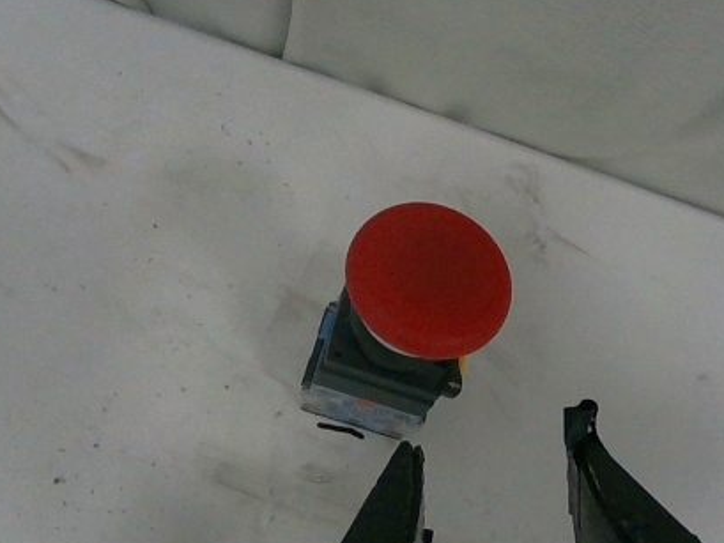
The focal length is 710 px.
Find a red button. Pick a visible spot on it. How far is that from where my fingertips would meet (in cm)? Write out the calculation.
Where the fingertips would meet: at (461, 453), depth ≈ 10.0 cm
Red button: at (427, 269), depth ≈ 15.4 cm
Ahead = object depth - fingertip depth = 15.4 - 10.0 = 5.4 cm
Right of the fingertips ≈ -0.3 cm
Down from the fingertips ≈ -2.8 cm
Total distance = sqrt(ahead^2 + right^2 + down^2) = sqrt(5.4^2 + (-0.3)^2 + (-2.8)^2) = 6.1 cm
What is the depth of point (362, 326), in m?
0.164
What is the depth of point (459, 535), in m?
0.206
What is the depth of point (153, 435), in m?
0.195
